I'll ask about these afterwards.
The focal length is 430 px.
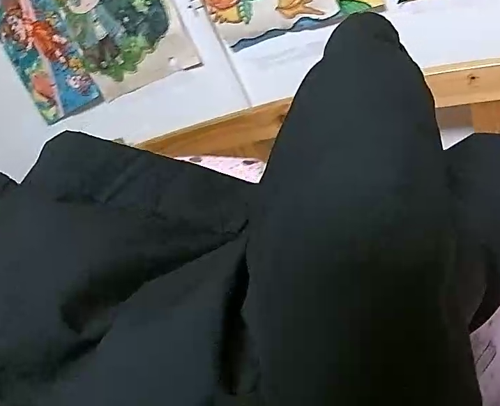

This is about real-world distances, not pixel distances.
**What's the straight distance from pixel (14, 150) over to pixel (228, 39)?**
around 80.8 cm

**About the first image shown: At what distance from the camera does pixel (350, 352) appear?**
around 7.6 cm

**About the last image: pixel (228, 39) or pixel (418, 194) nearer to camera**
pixel (418, 194)

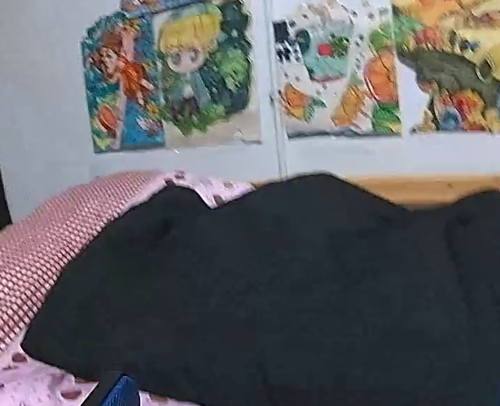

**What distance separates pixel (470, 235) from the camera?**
around 36.2 cm

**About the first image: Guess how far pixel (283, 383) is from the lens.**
around 8.0 cm

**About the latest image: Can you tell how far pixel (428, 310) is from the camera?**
around 28.0 cm

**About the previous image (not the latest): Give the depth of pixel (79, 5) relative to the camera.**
around 72.3 cm

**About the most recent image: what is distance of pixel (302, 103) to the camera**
around 95.1 cm

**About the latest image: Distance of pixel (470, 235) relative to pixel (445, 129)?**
around 57.5 cm

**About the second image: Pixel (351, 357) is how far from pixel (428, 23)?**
around 79.3 cm

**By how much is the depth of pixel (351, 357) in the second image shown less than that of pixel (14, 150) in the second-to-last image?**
85.1 cm

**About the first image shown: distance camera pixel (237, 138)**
around 69.6 cm

